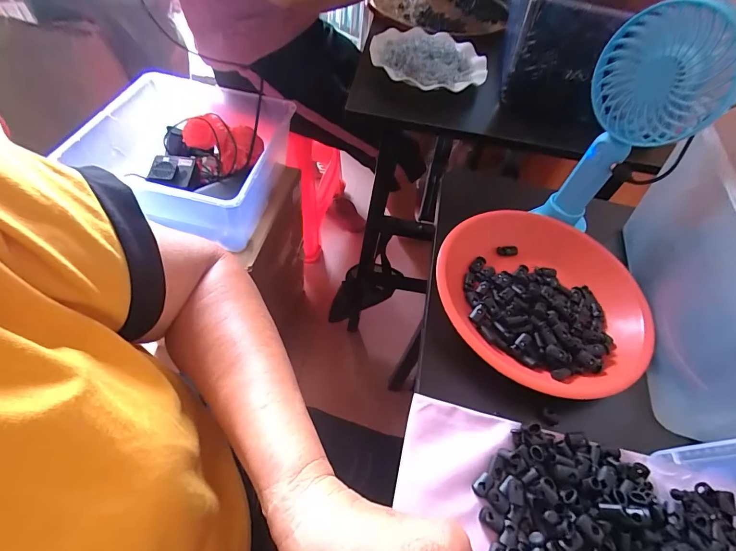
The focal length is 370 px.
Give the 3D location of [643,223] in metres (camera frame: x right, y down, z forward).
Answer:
(0.294, -0.055, 0.398)

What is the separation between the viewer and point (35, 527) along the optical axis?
0.143 metres

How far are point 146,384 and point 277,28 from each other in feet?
2.532

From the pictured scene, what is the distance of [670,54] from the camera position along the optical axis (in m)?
0.284

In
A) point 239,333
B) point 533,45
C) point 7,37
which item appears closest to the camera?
point 239,333

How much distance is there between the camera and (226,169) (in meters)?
0.773

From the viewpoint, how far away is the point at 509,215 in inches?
15.57

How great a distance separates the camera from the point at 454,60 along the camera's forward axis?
0.591 metres

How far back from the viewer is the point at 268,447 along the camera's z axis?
218 millimetres

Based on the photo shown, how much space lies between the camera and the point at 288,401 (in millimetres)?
243

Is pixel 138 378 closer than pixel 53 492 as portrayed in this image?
No

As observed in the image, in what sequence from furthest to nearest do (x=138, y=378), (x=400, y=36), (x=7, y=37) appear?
(x=7, y=37) > (x=400, y=36) > (x=138, y=378)

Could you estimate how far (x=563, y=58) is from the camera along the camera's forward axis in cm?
53.0

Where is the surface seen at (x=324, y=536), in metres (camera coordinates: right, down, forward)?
(-0.021, 0.128, 0.183)

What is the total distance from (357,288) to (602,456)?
70.3cm

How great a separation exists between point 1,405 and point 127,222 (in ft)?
0.420

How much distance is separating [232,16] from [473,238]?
724 mm

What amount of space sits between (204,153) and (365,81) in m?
0.417

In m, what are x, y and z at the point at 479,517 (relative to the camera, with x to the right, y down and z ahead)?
(0.075, 0.164, 0.253)

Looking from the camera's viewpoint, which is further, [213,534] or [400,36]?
[400,36]

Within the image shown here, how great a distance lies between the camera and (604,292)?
36.9 cm

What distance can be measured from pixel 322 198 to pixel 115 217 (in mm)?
1121
